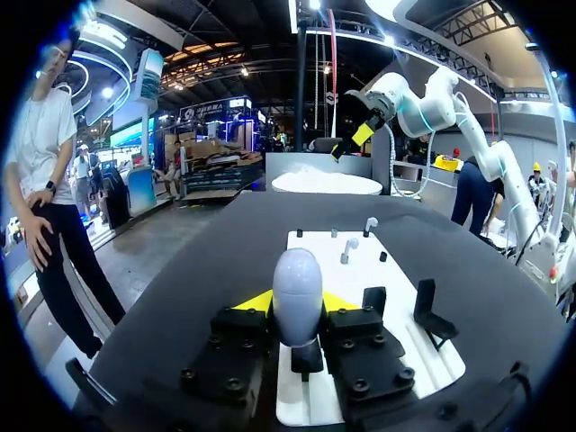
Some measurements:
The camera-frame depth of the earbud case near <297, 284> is 8.2 centimeters.
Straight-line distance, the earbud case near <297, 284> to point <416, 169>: 287.2 centimeters.
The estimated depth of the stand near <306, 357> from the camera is 8.2 centimeters.
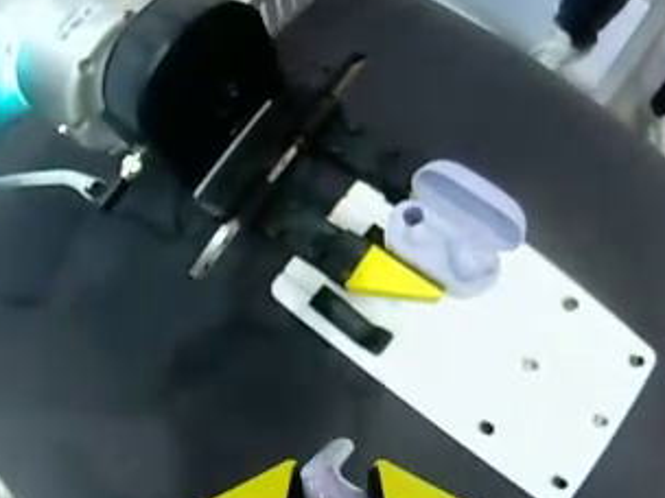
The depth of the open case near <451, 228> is 17.6 centimeters.
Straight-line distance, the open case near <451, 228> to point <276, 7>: 32.6 centimeters.
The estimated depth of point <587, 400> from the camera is 31.2 centimeters.
